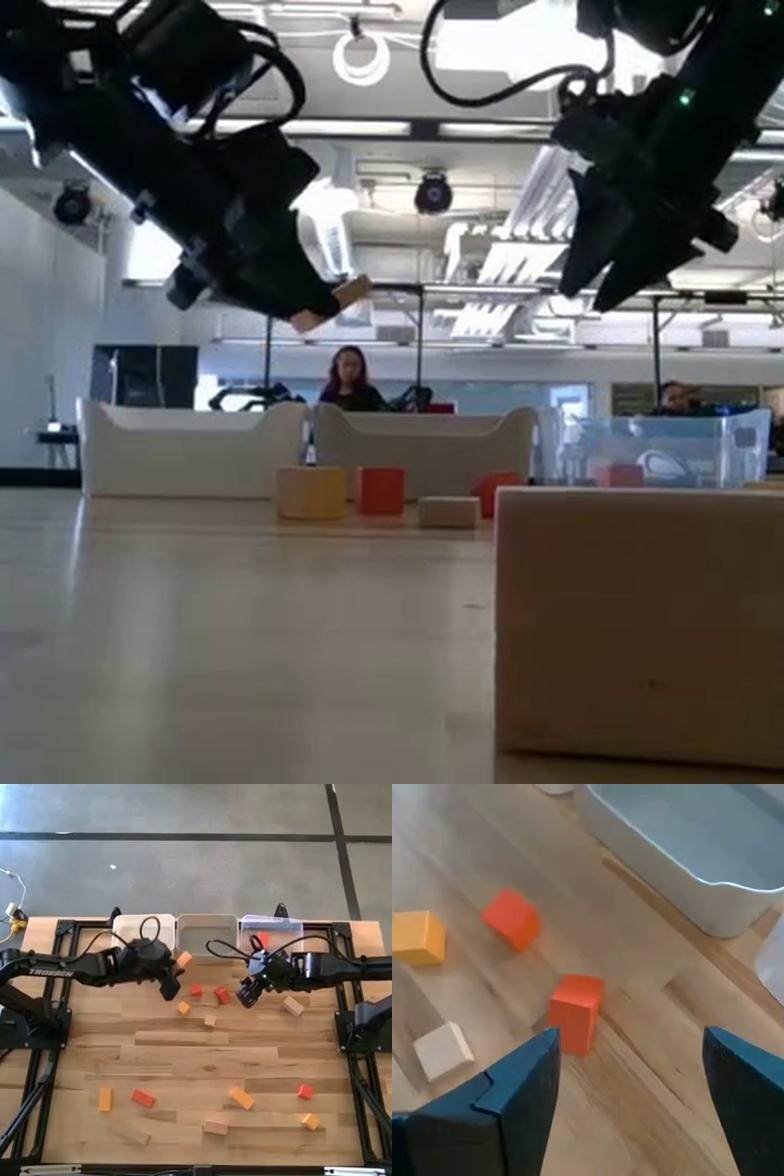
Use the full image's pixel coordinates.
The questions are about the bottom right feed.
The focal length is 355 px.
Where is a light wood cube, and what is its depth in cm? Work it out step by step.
Pixel: (443, 1051)
Endpoints: (432, 1030), (452, 1070)
Span in pixels = √((452 − 432)² + (1070 − 1030)²) = 45 px
True span ≈ 3.2 cm
Depth = focal length × true span / span in pixels = 355 × 3.2 / 45 = 25.2 cm
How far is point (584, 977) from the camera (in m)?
0.27
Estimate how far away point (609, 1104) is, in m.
0.24
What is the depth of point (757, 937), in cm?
27.1
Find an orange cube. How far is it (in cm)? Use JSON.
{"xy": [416, 936], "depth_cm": 25.2}
